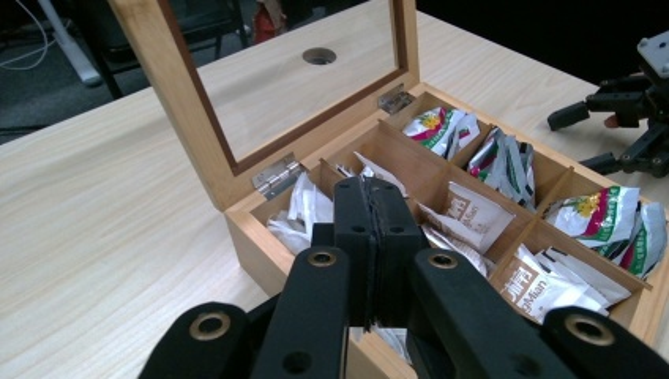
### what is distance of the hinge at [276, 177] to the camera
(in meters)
0.247

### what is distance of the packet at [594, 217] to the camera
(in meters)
0.245

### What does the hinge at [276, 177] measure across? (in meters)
0.019

